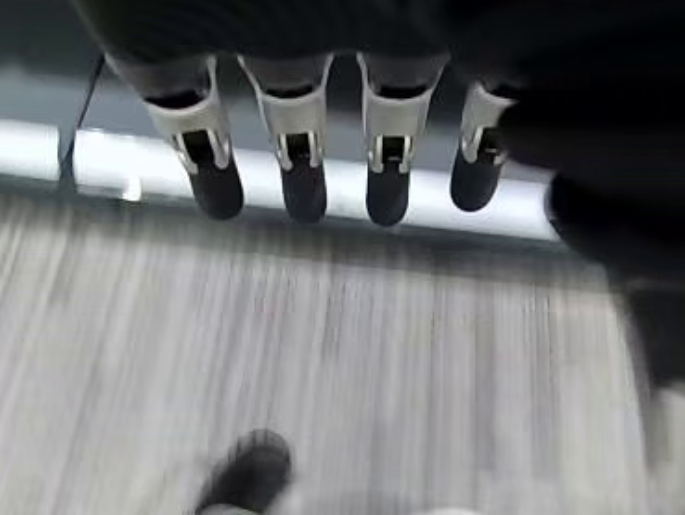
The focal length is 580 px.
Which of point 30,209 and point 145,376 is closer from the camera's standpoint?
point 145,376

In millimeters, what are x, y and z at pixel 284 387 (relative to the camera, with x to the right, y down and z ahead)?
(-64, 144, 631)

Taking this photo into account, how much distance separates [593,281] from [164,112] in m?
0.69

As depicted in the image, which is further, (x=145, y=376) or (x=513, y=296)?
(x=513, y=296)

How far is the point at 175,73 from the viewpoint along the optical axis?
4.01 inches

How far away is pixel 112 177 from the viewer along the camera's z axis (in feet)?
2.14

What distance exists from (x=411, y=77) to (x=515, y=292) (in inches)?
24.50

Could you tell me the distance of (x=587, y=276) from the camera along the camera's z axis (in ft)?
2.34

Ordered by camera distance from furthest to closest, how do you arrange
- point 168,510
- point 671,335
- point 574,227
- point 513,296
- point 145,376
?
1. point 513,296
2. point 145,376
3. point 168,510
4. point 671,335
5. point 574,227

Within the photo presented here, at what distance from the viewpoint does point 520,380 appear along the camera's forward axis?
2.123ft

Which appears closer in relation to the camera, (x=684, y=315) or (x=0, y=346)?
(x=684, y=315)

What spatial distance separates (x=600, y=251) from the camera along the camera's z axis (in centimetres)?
6.7

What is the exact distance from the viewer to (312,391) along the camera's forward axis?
0.63 metres

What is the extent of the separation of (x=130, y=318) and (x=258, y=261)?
156 mm

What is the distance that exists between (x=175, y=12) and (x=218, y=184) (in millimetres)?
90

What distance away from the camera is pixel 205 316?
66.3cm

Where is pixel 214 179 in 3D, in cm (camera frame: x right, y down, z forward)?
(-3.3, -2.0, 15.9)

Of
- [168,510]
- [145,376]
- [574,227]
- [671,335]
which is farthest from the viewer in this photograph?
[145,376]

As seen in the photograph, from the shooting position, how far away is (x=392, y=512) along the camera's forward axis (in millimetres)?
575

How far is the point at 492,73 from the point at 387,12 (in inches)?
0.56

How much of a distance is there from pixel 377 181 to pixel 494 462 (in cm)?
52.8

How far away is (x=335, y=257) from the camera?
0.71m

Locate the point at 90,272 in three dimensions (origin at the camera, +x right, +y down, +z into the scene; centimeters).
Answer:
(-28.4, 2.0, 68.2)
